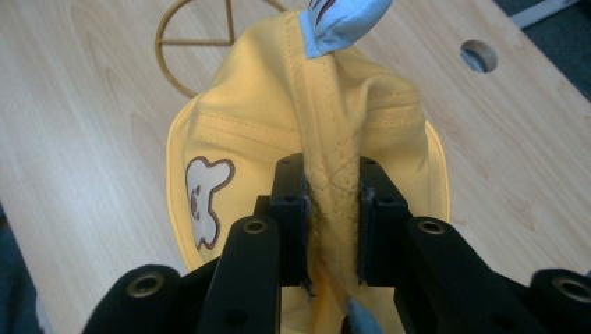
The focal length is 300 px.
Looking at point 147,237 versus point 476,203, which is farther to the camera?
point 476,203

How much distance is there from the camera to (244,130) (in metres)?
0.12

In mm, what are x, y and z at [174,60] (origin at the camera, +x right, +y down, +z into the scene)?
(-128, -113, 322)

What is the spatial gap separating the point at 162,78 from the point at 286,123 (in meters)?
0.26

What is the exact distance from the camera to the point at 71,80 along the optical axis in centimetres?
30.0

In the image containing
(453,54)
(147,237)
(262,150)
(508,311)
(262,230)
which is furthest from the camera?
(453,54)

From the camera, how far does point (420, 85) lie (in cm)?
35.3

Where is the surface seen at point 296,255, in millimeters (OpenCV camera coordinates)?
(0, 23, 79)

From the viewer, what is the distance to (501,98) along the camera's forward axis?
1.193ft

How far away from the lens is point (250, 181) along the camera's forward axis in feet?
0.36

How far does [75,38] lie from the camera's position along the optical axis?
31.4cm

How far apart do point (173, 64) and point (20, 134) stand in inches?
6.02

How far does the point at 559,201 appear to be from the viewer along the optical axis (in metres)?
0.33

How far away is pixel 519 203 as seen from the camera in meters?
0.32

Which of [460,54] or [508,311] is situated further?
[460,54]

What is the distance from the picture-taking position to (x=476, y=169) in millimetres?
328

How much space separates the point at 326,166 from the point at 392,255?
0.03 m

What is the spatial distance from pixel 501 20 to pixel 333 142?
0.46 meters

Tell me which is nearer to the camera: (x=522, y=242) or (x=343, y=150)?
(x=343, y=150)

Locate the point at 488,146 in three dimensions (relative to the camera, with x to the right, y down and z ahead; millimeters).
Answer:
(218, -22, 339)

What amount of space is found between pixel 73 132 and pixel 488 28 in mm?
502

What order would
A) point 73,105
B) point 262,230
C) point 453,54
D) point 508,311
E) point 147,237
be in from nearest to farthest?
1. point 508,311
2. point 262,230
3. point 147,237
4. point 73,105
5. point 453,54

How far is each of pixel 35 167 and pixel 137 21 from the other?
0.18 metres
